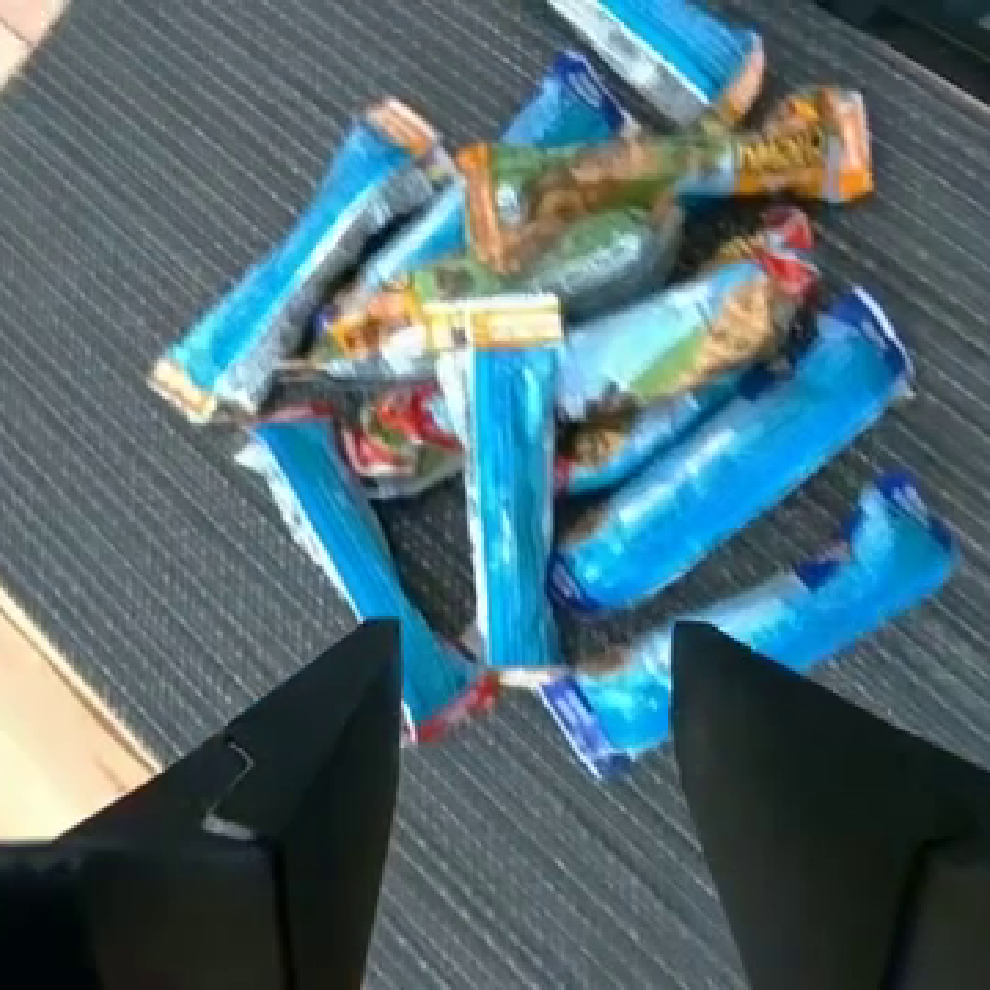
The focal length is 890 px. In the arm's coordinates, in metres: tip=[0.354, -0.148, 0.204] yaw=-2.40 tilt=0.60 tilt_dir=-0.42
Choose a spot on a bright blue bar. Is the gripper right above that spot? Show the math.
Bright blue bar: pixel (504, 482)
Where the gripper would land: (648, 673)
Offset right in the image: about -0.035 m
Offset up in the image: about 0.054 m
Image right, in the arm's axes = (cos(yaw), sin(yaw)) = (cos(-2.40), sin(-2.40)) = (-0.737, -0.675)
Image up, in the arm's axes = (-sin(yaw), cos(yaw)) = (0.675, -0.737)
Move = offset right * image right + offset up * image up = -0.035 * (-0.737, -0.675) + 0.054 * (0.675, -0.737) = (0.062, -0.016) m
Target = tip + move = (0.354, -0.148) + (0.062, -0.016) = (0.416, -0.164) m
Distance to move = sqrt(0.062^2 + (-0.016)^2) = 0.064 m
Lined up (within 0.02 m)? 0.064 >= 0.02, so no
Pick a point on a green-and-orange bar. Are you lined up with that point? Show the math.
Green-and-orange bar: pixel (653, 177)
Where the gripper would land: (648, 673)
Offset right in the image: about 0.011 m
Offset up in the image: about 0.150 m
Image right, in the arm's axes = (cos(yaw), sin(yaw)) = (cos(-2.40), sin(-2.40)) = (-0.737, -0.675)
Image up, in the arm's axes = (-sin(yaw), cos(yaw)) = (0.675, -0.737)
Move = offset right * image right + offset up * image up = 0.011 * (-0.737, -0.675) + 0.150 * (0.675, -0.737) = (0.093, -0.118) m
Target = tip + move = (0.354, -0.148) + (0.093, -0.118) = (0.447, -0.266) m
Distance to move = sqrt(0.093^2 + (-0.118)^2) = 0.150 m
Lined up (within 0.02 m)? 0.150 >= 0.02, so no
